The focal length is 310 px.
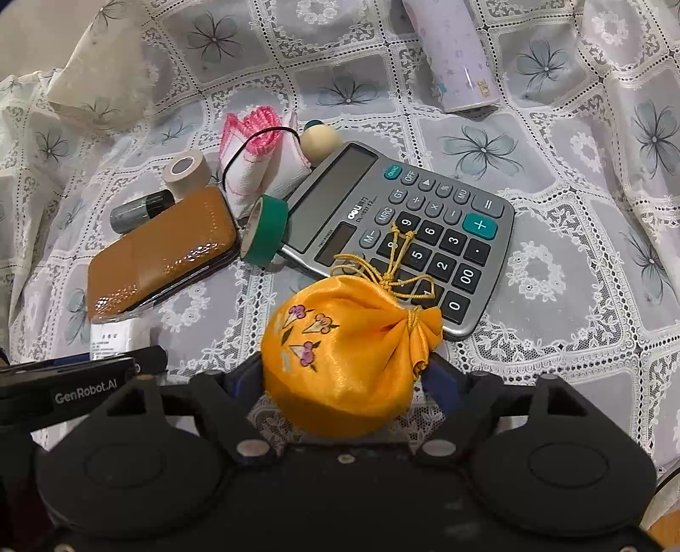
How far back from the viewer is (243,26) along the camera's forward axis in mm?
249

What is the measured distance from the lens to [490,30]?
236 mm

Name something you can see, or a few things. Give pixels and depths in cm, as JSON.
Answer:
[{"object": "calculator", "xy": [443, 265], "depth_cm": 18.6}, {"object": "orange pouch", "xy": [344, 357], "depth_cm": 11.3}]

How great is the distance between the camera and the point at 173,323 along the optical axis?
202 millimetres

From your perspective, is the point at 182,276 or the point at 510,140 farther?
the point at 510,140

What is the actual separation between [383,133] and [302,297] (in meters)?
0.217

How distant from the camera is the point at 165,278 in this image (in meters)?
0.208

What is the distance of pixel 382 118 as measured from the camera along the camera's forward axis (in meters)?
0.295

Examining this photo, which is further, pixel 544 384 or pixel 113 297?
pixel 113 297

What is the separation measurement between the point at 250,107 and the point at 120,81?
0.683 ft

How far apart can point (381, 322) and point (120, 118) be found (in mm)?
505

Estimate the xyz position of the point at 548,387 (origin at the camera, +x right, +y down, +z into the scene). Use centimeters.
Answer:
(5.7, 3.1, 7.4)

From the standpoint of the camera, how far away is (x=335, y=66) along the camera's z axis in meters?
0.297

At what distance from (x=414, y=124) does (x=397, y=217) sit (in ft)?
0.446

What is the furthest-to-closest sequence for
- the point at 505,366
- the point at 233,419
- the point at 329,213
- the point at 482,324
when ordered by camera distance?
the point at 329,213 → the point at 482,324 → the point at 505,366 → the point at 233,419

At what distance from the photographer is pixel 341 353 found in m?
0.114

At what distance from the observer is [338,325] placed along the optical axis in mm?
119

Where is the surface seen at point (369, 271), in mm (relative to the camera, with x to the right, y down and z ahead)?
(12, -5, 187)
